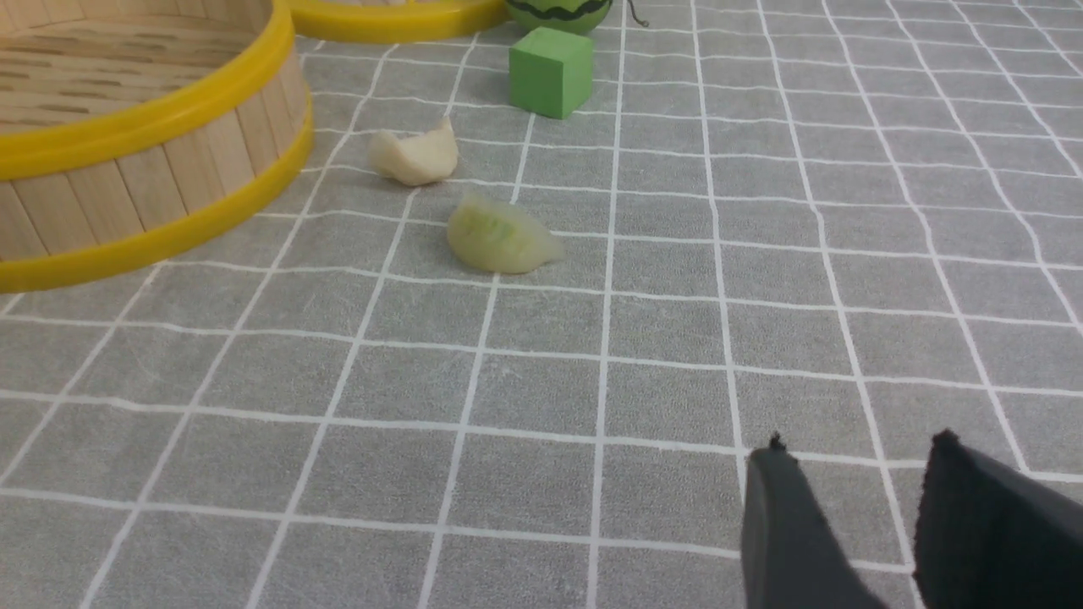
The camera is 219 mm above the table.
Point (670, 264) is 0 mm above the table.
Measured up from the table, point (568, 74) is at 25 mm.
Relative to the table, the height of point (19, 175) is 55 mm.
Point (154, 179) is 37 mm above the table.
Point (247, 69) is 63 mm above the table.
